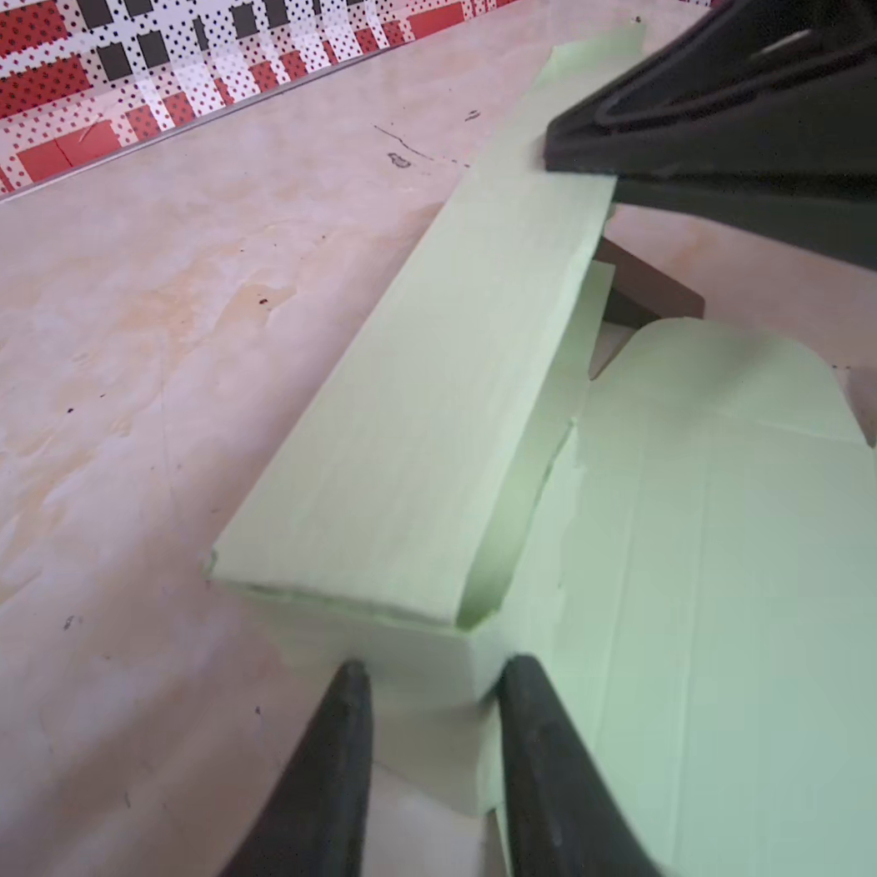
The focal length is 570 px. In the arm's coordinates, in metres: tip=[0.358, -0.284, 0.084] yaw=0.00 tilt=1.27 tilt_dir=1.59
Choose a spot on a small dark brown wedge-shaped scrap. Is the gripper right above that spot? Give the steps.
Small dark brown wedge-shaped scrap: pixel (655, 291)
Where the gripper would land: (431, 697)
Offset right in the image ~ 0.098 m
Offset up in the image ~ 0.172 m
Image right, in the arm's axes = (cos(yaw), sin(yaw)) = (cos(0.00), sin(0.00)) = (1.000, 0.000)
Image up, in the arm's axes = (-sin(yaw), cos(yaw)) = (0.000, 1.000)
Move = offset right * image right + offset up * image up = 0.098 * (1.000, 0.000) + 0.172 * (0.000, 1.000) = (0.098, 0.172) m
Target = tip + move = (0.358, -0.284) + (0.098, 0.172) = (0.456, -0.112) m
Distance to move = sqrt(0.098**2 + 0.172**2) = 0.198 m
Lined up (within 0.02 m)? 0.198 >= 0.02, so no
